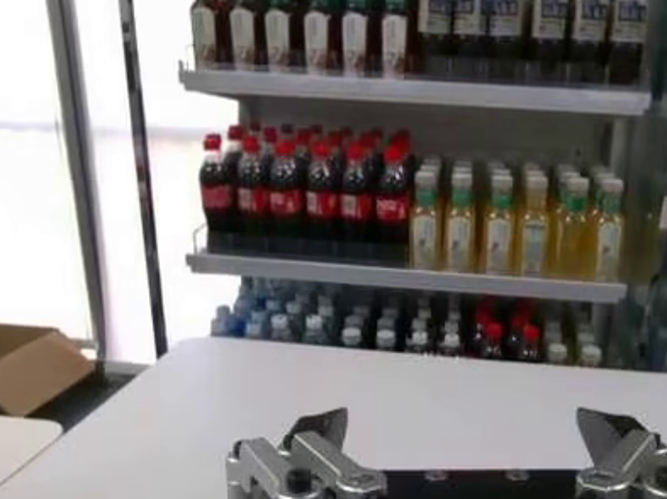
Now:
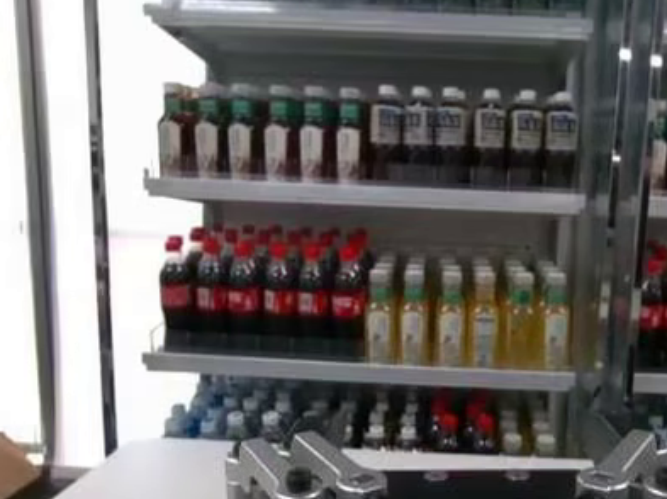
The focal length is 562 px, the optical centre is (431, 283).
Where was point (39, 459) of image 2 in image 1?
[93, 354]
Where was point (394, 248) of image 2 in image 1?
[439, 150]
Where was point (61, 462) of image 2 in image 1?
[114, 357]
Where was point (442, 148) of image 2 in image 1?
[496, 39]
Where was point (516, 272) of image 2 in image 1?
[570, 177]
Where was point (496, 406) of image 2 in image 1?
[540, 317]
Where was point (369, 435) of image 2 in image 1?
[411, 341]
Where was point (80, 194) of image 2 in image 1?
[113, 91]
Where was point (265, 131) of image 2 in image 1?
[305, 18]
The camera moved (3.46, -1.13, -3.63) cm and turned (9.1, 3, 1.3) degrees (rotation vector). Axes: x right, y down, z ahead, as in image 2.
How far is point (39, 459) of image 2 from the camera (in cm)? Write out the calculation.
Match in image 1: (93, 354)
Lens distortion: small
With the camera's turn undone = (93, 354) rotated by (-9.1, -3, -1.3) degrees = (41, 460)
Shift in x = 41 - 39 = 2 px, too small to triangulate
Estimated depth ~ 193.3 cm
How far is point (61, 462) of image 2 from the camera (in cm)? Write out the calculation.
Match in image 1: (114, 357)
Lens distortion: small
With the camera's turn undone = (114, 357) rotated by (-9.1, -3, -1.3) degrees = (64, 463)
Shift in x = 64 - 61 = 3 px, too small to triangulate
Estimated depth ~ 195.0 cm
